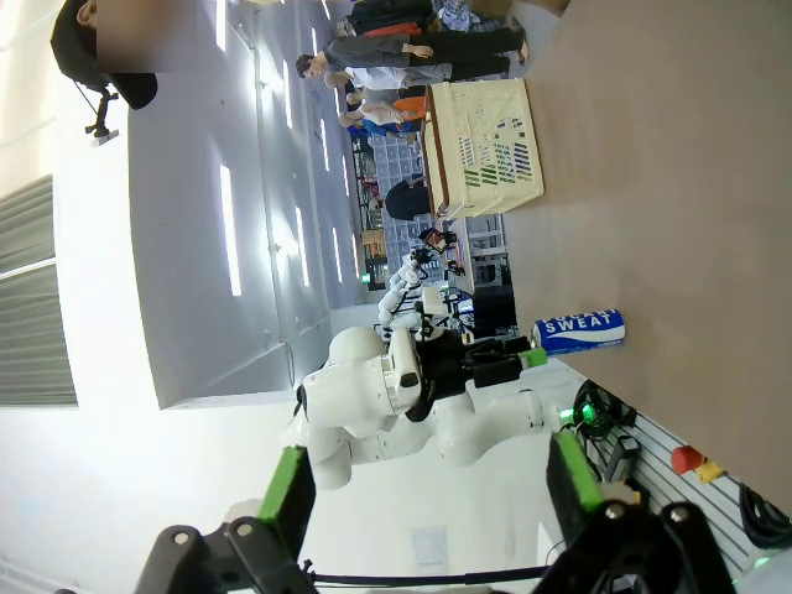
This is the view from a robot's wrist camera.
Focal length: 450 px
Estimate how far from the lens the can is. 55.7 cm.
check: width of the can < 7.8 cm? Yes.
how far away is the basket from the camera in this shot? 80.8 cm.
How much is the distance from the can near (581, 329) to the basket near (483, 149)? 42.2 cm.
